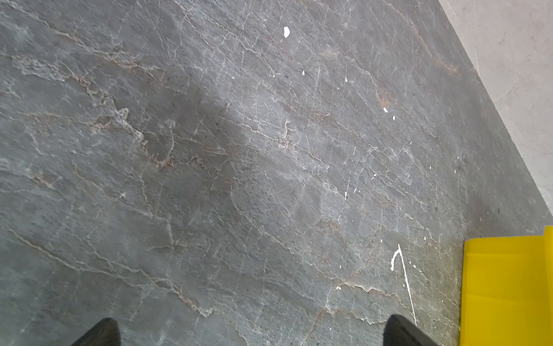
Q: Looking at this photo, is the point at (542, 256) or the point at (125, 254) farther from where the picture was taken?
A: The point at (542, 256) is further.
Q: I need the actual distance from the point at (20, 247) to the point at (464, 127), not the on-screen one.
A: Estimated: 0.472 meters.
Q: What's the range from the camera to the point at (421, 133)?
A: 0.323 meters from the camera.
